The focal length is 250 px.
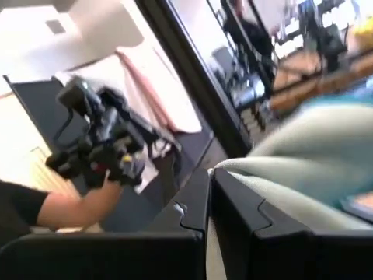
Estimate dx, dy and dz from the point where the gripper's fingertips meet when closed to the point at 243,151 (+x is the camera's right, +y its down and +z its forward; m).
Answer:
(0.077, 0.001, 0.285)

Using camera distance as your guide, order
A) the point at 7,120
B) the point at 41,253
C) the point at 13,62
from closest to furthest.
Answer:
the point at 41,253 < the point at 7,120 < the point at 13,62

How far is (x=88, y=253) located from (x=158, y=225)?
2.7 centimetres

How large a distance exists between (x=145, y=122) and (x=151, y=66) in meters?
2.776

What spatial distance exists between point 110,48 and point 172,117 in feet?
4.745

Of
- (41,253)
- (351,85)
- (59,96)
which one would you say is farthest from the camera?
(351,85)

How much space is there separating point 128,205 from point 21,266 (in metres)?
2.408

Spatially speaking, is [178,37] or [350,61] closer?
[178,37]

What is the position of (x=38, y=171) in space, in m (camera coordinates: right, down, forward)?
(-1.516, 0.322, 2.595)

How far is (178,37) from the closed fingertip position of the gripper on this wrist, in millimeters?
275

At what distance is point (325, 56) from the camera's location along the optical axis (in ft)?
4.587

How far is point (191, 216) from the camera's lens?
6.5cm

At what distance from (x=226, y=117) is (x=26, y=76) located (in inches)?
129.50

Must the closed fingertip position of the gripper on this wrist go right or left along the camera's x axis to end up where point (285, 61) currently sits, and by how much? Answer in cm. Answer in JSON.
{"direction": "right", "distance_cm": 68.8}

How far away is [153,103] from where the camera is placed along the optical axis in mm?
3218

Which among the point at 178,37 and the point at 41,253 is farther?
the point at 178,37

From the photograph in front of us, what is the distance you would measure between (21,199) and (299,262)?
0.694 meters

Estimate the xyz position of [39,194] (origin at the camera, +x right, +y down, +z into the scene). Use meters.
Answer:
(-0.360, 0.134, 0.620)

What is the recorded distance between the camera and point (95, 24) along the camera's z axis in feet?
11.750

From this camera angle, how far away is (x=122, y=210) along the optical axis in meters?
2.254

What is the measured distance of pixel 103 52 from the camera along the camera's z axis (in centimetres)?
370.3

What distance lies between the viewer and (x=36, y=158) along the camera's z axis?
2.625 metres

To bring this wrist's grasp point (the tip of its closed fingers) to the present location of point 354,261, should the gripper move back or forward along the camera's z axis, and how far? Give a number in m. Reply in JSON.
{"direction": "back", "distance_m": 0.074}

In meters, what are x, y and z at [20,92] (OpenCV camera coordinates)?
(-1.020, -0.294, 1.555)

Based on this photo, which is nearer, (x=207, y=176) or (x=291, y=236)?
(x=291, y=236)

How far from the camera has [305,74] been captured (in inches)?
57.24

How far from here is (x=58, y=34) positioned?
11.196ft
